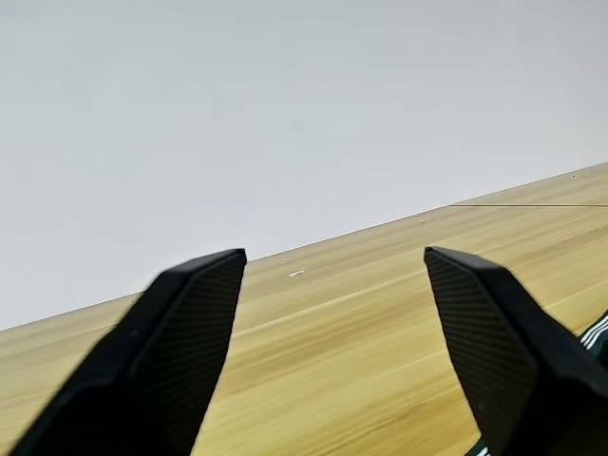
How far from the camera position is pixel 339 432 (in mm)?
204

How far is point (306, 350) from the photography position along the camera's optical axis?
11.80 inches

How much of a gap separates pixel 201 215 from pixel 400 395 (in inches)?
17.99

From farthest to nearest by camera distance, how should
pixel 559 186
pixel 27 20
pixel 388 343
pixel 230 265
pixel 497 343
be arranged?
pixel 559 186 → pixel 27 20 → pixel 388 343 → pixel 230 265 → pixel 497 343

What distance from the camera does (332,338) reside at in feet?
1.013

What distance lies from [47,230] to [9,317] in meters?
0.181

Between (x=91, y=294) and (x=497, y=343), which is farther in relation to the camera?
(x=91, y=294)

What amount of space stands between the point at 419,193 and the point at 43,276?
75.5 cm

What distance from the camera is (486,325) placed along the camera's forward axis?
6.4 centimetres

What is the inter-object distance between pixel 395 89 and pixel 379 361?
0.530m

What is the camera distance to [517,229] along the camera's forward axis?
48.3 centimetres

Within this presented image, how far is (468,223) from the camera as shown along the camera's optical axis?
1.851 feet

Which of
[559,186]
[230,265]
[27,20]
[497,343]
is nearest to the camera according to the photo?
[497,343]

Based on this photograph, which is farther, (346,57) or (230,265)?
(346,57)

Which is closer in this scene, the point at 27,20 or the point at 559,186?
the point at 27,20

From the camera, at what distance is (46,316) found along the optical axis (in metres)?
0.524

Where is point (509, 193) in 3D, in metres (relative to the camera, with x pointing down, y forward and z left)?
(-0.121, 0.695, -0.473)

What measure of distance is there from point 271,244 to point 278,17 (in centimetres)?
40.2

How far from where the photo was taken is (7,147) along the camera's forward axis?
1.452 feet

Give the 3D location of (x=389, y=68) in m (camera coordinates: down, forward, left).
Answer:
(-0.340, 0.562, -0.150)

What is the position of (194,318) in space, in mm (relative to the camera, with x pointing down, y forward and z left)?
(17, 66, 27)

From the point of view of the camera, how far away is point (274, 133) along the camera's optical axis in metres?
0.539

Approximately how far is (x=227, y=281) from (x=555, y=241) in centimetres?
49.1
